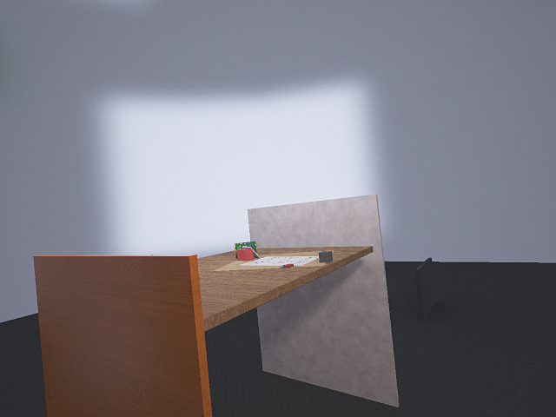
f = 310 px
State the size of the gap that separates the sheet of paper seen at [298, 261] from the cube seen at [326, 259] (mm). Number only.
51
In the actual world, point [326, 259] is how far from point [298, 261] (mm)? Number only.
132
